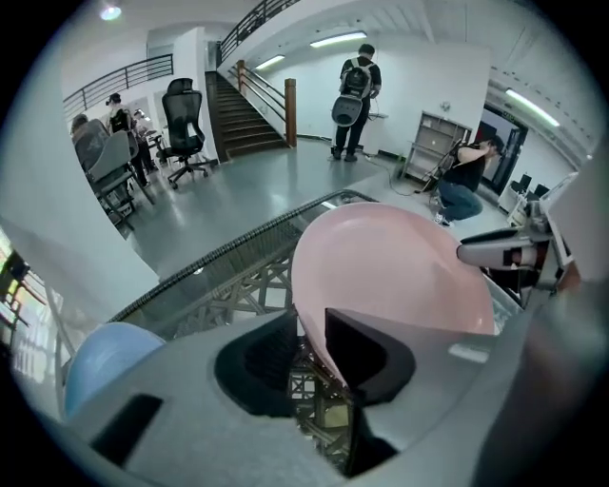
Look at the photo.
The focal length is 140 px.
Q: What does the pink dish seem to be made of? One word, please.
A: Plastic
Q: How far back from the lens is point [394, 297]?
A: 0.4 ft.
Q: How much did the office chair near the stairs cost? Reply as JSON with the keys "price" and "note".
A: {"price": null, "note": "The photo doesn't show what the chair cost, so I can't tell."}
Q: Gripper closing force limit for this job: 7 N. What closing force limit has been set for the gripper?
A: The gripper's closing force limit is 7 N.
Q: Which one's further back, the pink plate near [390, 271] or point [324, 133]?
A: Point [324, 133].
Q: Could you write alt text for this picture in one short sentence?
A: Fisheye view of a gripper by a pink plate, with people and a staircase in the room behind.
Q: Depth ordering question: point [385, 176] in front of point [300, 174] relative to the camera?
A: No.
